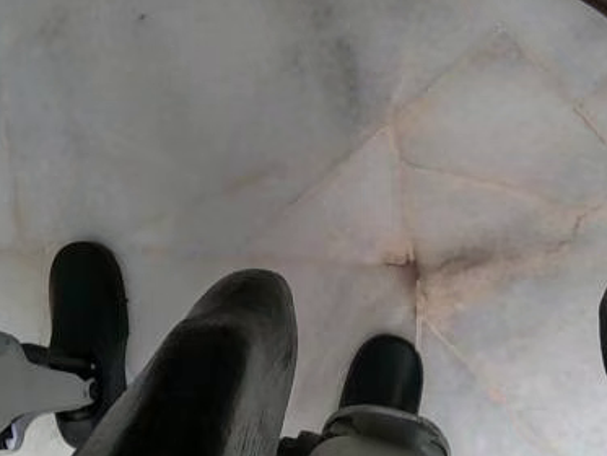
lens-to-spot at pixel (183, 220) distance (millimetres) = 652
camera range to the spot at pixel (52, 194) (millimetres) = 671
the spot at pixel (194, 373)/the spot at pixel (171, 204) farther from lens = spot at pixel (171, 204)
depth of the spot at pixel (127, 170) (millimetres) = 663
